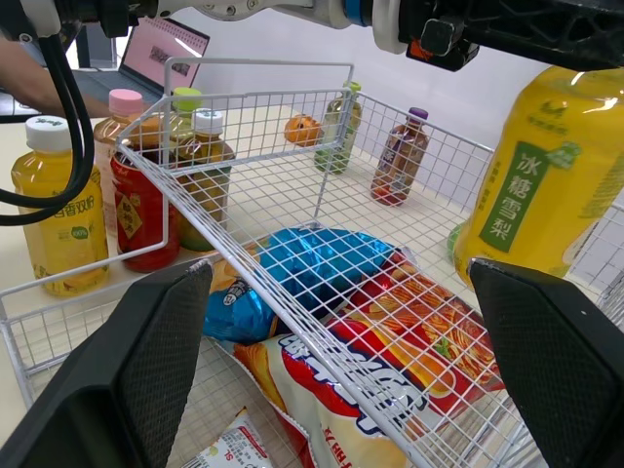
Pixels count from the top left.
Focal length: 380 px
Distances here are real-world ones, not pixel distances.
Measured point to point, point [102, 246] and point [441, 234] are four hundred fifty-six millimetres apart.
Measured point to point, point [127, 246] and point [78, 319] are seventy-nine millimetres apart.
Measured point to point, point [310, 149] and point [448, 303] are one hundred eighty-two millimetres apart.
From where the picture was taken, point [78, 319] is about three hundred twenty-eight millimetres away.
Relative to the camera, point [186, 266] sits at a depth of eighty-eight millimetres.
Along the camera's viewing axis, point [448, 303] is three hundred twelve millimetres out.
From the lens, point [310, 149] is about three hundred fifty-three millimetres away.
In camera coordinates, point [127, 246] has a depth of three hundred seventy-two millimetres.
